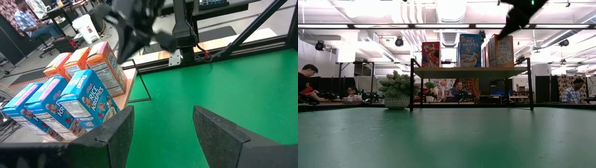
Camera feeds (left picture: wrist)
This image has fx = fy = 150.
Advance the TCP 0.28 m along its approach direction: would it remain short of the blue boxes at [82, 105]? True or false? false
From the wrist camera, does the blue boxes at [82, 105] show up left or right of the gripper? left
